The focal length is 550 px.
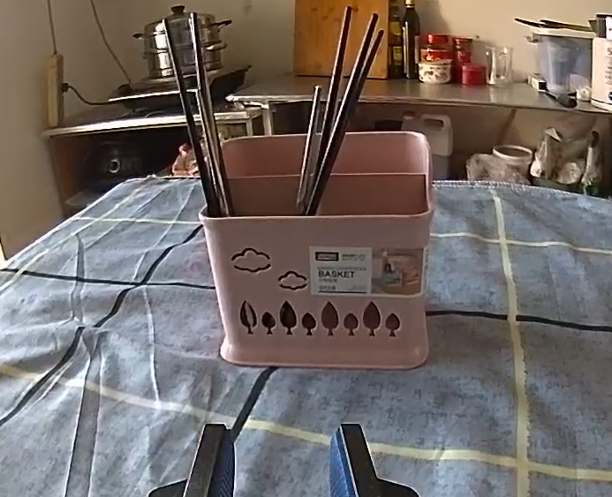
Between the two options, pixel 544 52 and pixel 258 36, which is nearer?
pixel 544 52

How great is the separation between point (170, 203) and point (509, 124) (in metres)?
1.325

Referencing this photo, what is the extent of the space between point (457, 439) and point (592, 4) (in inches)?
65.10

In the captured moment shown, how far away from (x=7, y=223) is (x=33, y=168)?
0.642 ft

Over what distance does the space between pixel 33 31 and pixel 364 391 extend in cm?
162.2

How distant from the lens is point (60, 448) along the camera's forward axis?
0.300 m

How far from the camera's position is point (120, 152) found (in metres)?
1.684

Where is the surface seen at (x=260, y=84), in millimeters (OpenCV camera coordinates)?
(-134, -499, 1592)

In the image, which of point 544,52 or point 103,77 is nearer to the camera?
point 544,52

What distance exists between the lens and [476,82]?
1.529 metres

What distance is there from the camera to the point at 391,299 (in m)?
0.348

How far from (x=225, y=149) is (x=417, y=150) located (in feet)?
0.463

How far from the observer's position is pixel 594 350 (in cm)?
35.5

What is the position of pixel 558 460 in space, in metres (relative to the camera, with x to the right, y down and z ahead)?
(0.145, 0.115, 0.267)

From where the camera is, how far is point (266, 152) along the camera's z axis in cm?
40.8

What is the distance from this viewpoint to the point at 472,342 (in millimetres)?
377

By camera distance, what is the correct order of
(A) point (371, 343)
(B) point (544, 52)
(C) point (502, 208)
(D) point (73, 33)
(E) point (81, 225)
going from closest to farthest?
1. (A) point (371, 343)
2. (C) point (502, 208)
3. (E) point (81, 225)
4. (B) point (544, 52)
5. (D) point (73, 33)

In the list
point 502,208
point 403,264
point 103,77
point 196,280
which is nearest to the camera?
point 403,264

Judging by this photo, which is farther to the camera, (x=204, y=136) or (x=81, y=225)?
(x=81, y=225)

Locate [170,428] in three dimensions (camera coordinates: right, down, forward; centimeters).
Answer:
(-8.3, 11.0, 31.5)

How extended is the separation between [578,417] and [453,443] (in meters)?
0.084

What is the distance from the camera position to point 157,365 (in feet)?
1.217

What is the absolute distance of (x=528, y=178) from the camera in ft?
5.174
